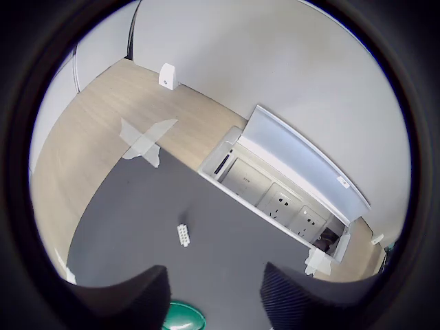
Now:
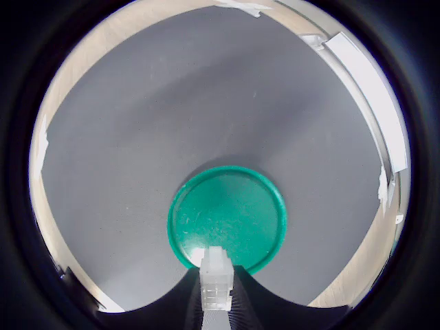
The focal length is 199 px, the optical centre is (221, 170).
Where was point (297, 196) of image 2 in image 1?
[209, 306]
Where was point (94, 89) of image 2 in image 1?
[89, 260]
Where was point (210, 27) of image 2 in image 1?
[127, 210]
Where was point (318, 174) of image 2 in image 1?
[221, 295]
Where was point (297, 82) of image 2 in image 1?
[194, 246]
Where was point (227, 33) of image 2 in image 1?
[139, 215]
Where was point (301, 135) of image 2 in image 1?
[203, 281]
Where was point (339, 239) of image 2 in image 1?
[258, 313]
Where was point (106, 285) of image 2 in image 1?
out of view
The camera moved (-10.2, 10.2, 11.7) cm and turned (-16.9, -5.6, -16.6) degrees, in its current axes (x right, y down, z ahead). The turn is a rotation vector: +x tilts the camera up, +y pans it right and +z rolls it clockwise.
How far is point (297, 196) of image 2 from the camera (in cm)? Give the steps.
Same point in image 1: (209, 306)
Lens distortion: too large to triangulate
Depth ≈ 14.4 cm
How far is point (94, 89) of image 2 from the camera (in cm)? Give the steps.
Same point in image 1: (89, 260)
Lens distortion: too large to triangulate
Depth ≈ 12.4 cm
